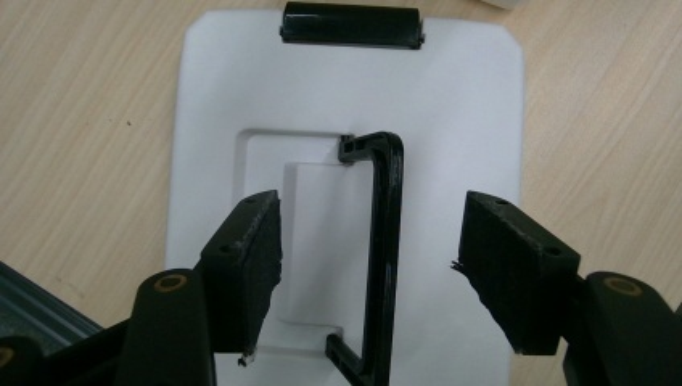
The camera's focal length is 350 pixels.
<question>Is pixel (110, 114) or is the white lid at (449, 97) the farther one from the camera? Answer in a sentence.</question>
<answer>Pixel (110, 114) is farther.</answer>
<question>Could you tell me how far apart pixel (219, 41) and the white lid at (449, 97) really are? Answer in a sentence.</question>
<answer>The distance is about 0.119 m.</answer>
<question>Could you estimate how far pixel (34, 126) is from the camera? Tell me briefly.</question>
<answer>0.206 m from the camera.</answer>
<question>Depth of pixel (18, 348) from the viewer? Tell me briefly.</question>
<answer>Somewhere near 0.056 m.</answer>
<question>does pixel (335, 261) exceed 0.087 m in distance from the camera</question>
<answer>Yes.</answer>
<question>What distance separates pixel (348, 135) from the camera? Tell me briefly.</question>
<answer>Roughly 0.174 m.</answer>
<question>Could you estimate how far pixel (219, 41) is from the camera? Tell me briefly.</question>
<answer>Maybe 0.176 m.</answer>
